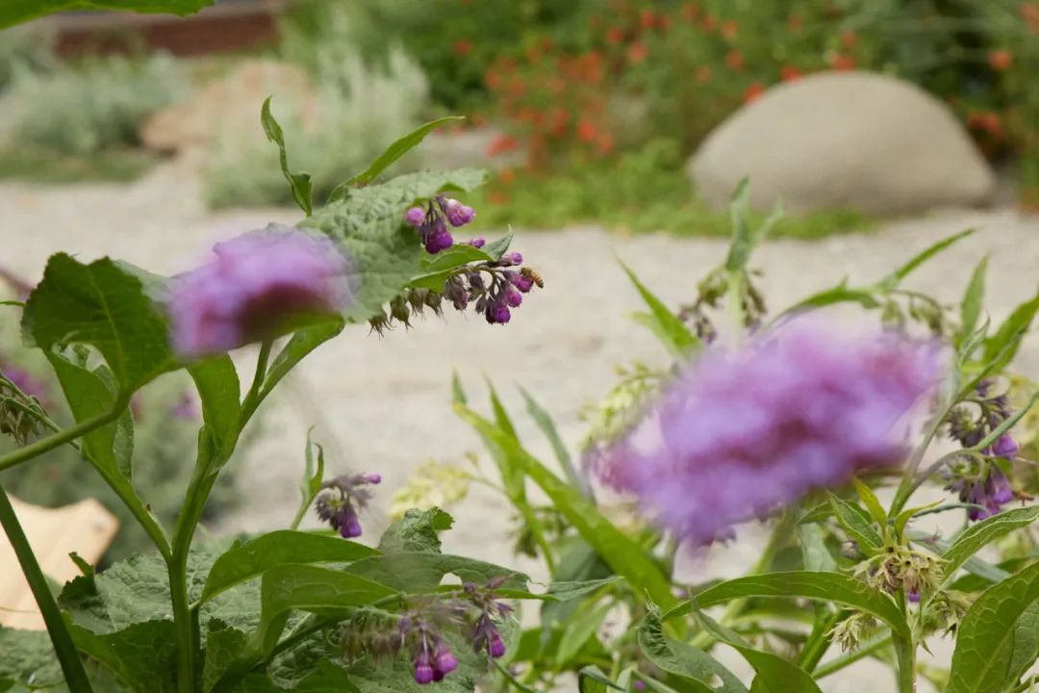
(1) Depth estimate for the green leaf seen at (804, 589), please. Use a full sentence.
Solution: The z-distance from the camera to the green leaf seen at (804, 589) is 102.1 centimeters.
